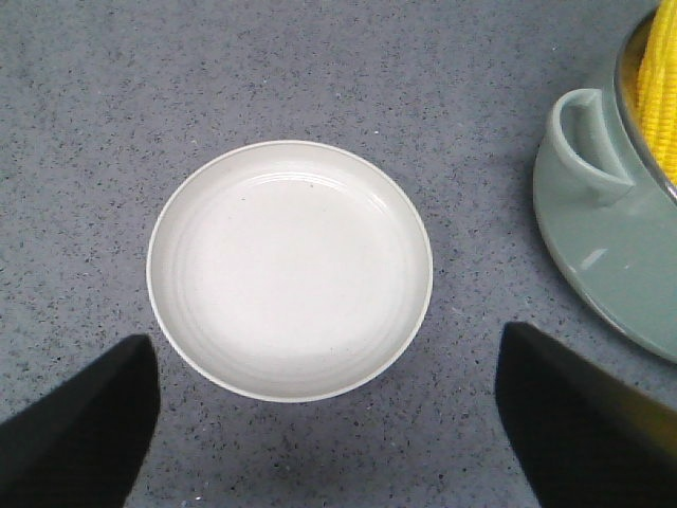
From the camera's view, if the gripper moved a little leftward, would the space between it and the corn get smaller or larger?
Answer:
Larger.
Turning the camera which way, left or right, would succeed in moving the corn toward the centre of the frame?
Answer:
Right.
